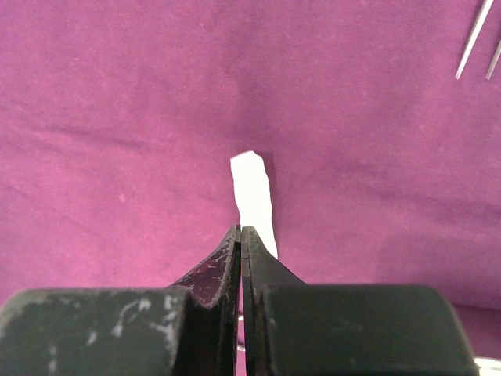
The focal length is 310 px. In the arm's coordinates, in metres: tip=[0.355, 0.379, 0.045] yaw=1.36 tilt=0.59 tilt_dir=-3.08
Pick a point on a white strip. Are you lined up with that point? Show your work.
White strip: pixel (251, 184)
Where the gripper would land: (250, 214)
Error right in the picture ~ 0.000 m
Error up in the picture ~ 0.017 m
Picture right, in the arm's axes = (cos(yaw), sin(yaw)) = (cos(1.36), sin(1.36)) = (0.209, 0.978)
Picture up, in the arm's axes = (-sin(yaw), cos(yaw)) = (-0.978, 0.209)
Move = error right * picture right + error up * picture up = 0.000 * (0.209, 0.978) + 0.017 * (-0.978, 0.209) = (-0.017, 0.004) m
Goal = tip + move = (0.355, 0.379) + (-0.017, 0.004) = (0.338, 0.383) m
Length of the move = sqrt((-0.017)**2 + 0.004**2) = 0.017 m
Lined up (within 0.02 m)? 0.017 < 0.02, so yes
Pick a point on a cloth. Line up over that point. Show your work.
Cloth: pixel (131, 98)
Where the gripper would land: (250, 214)
Error right in the picture ~ -0.063 m
Error up in the picture ~ 0.061 m
Picture right, in the arm's axes = (cos(yaw), sin(yaw)) = (cos(1.36), sin(1.36)) = (0.209, 0.978)
Picture up, in the arm's axes = (-sin(yaw), cos(yaw)) = (-0.978, 0.209)
Move = error right * picture right + error up * picture up = -0.063 * (0.209, 0.978) + 0.061 * (-0.978, 0.209) = (-0.073, -0.049) m
Goal = tip + move = (0.355, 0.379) + (-0.073, -0.049) = (0.282, 0.330) m
Length of the move = sqrt((-0.073)**2 + (-0.049)**2) = 0.088 m
Already lined up (within 0.02 m)? 0.088 >= 0.02, so no
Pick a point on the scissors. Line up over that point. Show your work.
Scissors: pixel (470, 47)
Where the gripper would land: (250, 214)
Error right in the picture ~ 0.092 m
Error up in the picture ~ 0.084 m
Picture right, in the arm's axes = (cos(yaw), sin(yaw)) = (cos(1.36), sin(1.36)) = (0.209, 0.978)
Picture up, in the arm's axes = (-sin(yaw), cos(yaw)) = (-0.978, 0.209)
Move = error right * picture right + error up * picture up = 0.092 * (0.209, 0.978) + 0.084 * (-0.978, 0.209) = (-0.063, 0.108) m
Goal = tip + move = (0.355, 0.379) + (-0.063, 0.108) = (0.292, 0.487) m
Length of the move = sqrt((-0.063)**2 + 0.108**2) = 0.125 m
Already lined up (within 0.02 m)? 0.125 >= 0.02, so no
